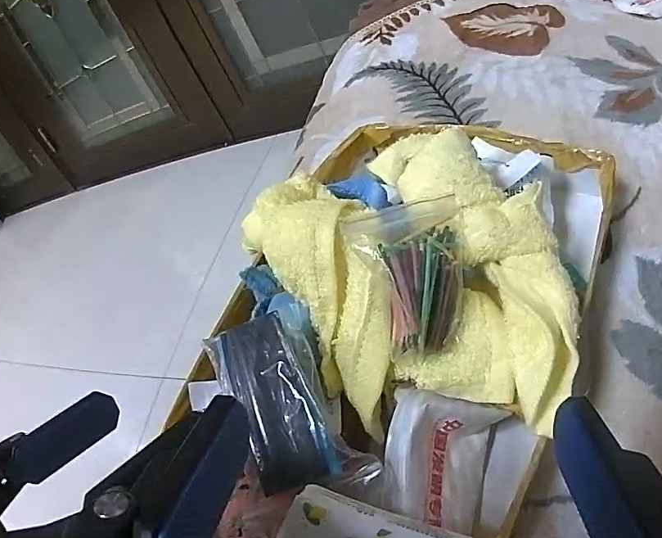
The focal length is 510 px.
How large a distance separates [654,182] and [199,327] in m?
0.93

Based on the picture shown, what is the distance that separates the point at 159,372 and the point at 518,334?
944 millimetres

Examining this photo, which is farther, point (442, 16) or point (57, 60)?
point (57, 60)

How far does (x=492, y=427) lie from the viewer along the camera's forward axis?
230mm

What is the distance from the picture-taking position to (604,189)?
0.856ft

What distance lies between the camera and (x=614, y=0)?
440 mm

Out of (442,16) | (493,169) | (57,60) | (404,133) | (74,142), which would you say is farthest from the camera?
(74,142)

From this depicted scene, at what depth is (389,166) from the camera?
27.4 cm

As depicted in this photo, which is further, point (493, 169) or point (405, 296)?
point (493, 169)

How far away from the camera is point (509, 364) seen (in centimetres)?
20.1

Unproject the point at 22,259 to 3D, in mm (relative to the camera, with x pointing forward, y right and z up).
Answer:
(1745, -1236, 39)

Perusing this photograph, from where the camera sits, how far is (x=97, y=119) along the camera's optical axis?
1.59 metres

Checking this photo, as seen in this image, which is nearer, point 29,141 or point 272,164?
point 272,164

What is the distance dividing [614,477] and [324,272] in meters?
0.17

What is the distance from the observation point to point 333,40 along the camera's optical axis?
119.8 centimetres

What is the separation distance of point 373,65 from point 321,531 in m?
0.49

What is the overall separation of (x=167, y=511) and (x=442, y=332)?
15.2cm

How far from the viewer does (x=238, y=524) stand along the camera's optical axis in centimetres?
21.0

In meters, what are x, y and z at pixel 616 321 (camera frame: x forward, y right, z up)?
(0.244, 0.155, -0.029)

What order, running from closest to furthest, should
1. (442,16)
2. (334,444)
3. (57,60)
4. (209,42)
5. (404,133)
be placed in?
(334,444) → (404,133) → (442,16) → (209,42) → (57,60)

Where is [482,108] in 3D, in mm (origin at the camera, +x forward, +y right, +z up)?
(396, 124, 136)

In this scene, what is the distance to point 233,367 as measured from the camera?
224 millimetres

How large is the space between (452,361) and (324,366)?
62mm
